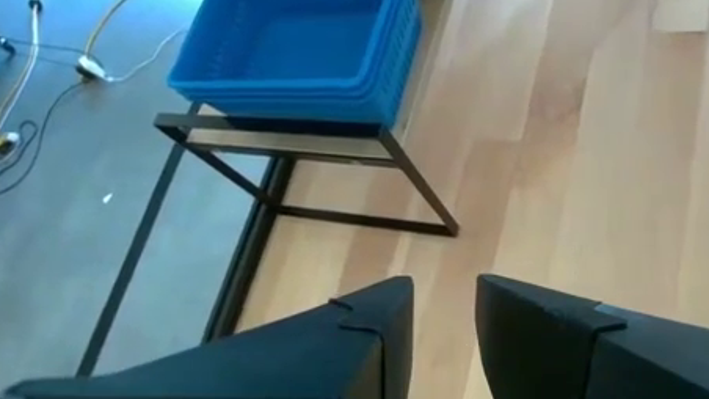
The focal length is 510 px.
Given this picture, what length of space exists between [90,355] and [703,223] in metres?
1.75

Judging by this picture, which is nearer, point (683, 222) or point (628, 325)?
point (628, 325)

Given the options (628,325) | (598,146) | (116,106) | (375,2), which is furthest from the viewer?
(116,106)

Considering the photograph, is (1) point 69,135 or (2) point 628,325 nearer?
(2) point 628,325

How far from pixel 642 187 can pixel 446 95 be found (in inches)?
8.66

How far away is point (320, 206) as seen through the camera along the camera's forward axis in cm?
55.1

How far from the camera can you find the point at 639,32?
1.551 ft

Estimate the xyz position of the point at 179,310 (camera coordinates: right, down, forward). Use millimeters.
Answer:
(-534, 342, 1594)

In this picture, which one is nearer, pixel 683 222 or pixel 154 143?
pixel 683 222

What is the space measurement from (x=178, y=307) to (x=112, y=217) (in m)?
0.53

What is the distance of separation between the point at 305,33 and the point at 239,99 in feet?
0.27

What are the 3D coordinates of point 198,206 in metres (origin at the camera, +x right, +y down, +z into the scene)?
(-0.522, 0.026, 1.760)

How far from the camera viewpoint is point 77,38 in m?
2.65

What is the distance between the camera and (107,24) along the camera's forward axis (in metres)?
2.59

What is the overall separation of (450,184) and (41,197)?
2157mm

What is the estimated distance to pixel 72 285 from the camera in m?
1.84

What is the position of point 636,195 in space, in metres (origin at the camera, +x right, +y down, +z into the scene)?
(0.235, -0.003, 0.405)

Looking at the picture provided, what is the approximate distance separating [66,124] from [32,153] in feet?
0.67

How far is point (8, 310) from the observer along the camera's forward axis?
1.92 m

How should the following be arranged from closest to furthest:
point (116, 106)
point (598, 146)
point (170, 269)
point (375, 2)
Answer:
point (375, 2) < point (598, 146) < point (170, 269) < point (116, 106)

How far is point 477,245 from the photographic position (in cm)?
44.8

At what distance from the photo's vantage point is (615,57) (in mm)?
471

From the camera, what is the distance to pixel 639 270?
14.91 inches
